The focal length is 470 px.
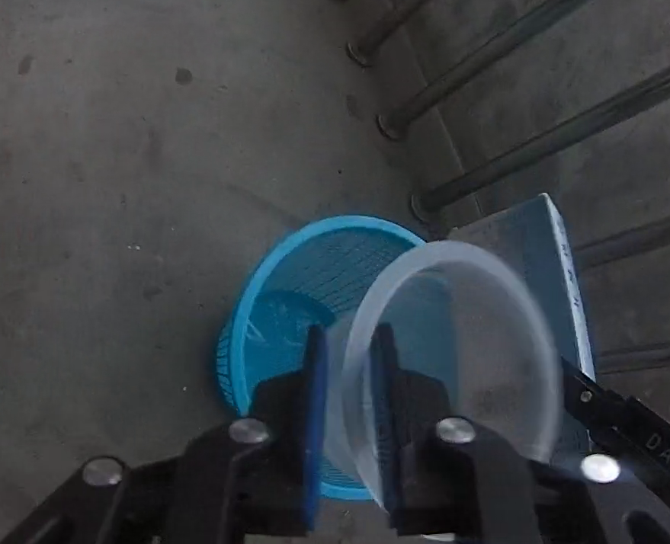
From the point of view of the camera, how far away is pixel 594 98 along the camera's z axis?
2.006ft

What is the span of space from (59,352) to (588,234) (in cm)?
78.8

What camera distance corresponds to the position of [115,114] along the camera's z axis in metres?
0.56

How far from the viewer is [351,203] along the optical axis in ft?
2.41

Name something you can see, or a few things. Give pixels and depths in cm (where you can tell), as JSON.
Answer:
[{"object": "grey concrete floor", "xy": [98, 145], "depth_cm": 54.5}, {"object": "clear round plastic cup", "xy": [456, 366]}]

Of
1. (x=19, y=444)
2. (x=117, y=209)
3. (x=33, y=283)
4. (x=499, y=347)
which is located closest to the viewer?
(x=499, y=347)

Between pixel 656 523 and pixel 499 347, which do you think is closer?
pixel 656 523

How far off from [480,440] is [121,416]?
51.8 centimetres

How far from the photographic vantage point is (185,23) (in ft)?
2.12

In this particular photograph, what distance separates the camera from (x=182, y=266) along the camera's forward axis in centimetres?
57.9

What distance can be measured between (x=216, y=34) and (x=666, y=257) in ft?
2.64

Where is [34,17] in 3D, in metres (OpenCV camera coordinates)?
(-0.446, -0.359, 0.507)

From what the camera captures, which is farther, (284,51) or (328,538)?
(284,51)

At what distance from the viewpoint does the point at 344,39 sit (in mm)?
807

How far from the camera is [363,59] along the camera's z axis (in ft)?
2.66

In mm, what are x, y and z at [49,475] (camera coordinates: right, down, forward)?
(-317, 236, 419)

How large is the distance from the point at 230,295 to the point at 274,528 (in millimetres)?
552

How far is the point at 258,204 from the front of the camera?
25.74 inches
